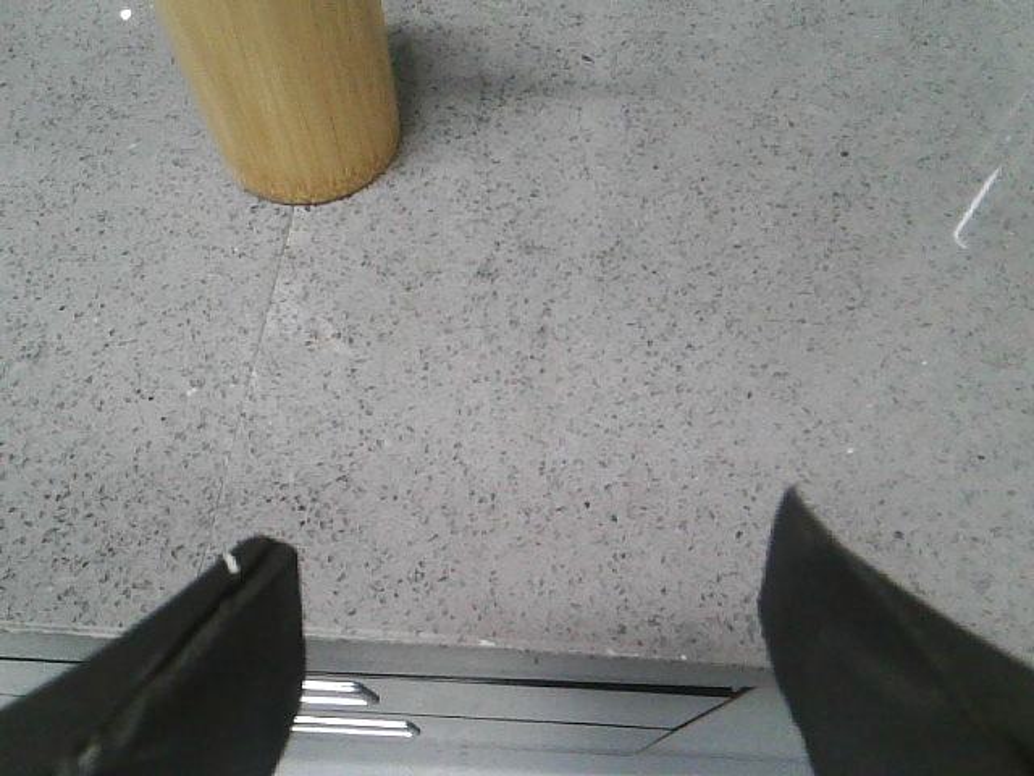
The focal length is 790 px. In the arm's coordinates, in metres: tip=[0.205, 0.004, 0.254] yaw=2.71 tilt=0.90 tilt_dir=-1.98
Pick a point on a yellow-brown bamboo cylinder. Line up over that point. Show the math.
Yellow-brown bamboo cylinder: pixel (288, 76)
Going straight down, the gripper lands at: (547, 723)
Gap right in the picture ≈ -0.083 m
Gap up in the picture ≈ 0.202 m
Picture right, in the arm's axes = (cos(yaw), sin(yaw)) = (cos(2.71), sin(2.71)) = (-0.908, 0.418)
Picture up, in the arm's axes = (-sin(yaw), cos(yaw)) = (-0.418, -0.908)
Move = gap right * picture right + gap up * picture up = -0.083 * (-0.908, 0.418) + 0.202 * (-0.418, -0.908) = (-0.009, -0.218) m
Target = tip + move = (0.205, 0.004) + (-0.009, -0.218) = (0.196, -0.214) m
Length of the move = sqrt((-0.009)^2 + (-0.218)^2) = 0.218 m
Lined up before the move (within 0.02 m)? 0.218 >= 0.02, so no
